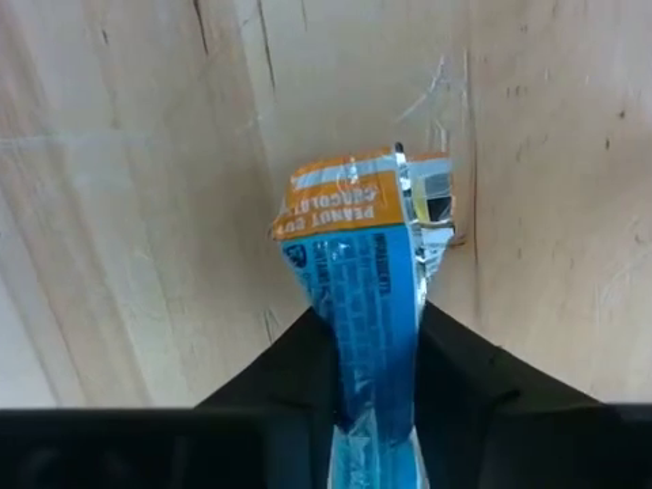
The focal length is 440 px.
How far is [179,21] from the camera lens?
3.22 inches

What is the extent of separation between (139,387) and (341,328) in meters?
0.060

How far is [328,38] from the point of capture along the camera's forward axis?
8.2 cm

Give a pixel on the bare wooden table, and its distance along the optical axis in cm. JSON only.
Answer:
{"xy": [610, 204], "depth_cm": 9.1}

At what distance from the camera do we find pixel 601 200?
0.298 ft

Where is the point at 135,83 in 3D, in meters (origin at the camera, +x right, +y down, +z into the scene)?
(-0.037, -0.031, 0.086)

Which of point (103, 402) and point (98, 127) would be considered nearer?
point (98, 127)

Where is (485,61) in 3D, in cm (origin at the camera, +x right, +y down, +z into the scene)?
(3.0, -3.5, 8.3)

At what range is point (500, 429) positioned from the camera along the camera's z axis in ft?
0.188

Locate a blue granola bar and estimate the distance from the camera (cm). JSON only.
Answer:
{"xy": [370, 272], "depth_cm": 7.7}

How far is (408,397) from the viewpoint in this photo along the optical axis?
8.3cm

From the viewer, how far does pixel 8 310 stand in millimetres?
103

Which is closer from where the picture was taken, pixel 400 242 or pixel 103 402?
pixel 400 242

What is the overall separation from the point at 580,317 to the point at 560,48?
0.192 feet

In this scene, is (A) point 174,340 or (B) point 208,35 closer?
(B) point 208,35

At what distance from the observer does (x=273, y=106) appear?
3.41 inches

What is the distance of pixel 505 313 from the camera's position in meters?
0.100

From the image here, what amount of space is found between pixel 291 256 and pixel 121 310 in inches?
1.88

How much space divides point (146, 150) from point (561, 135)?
84 mm
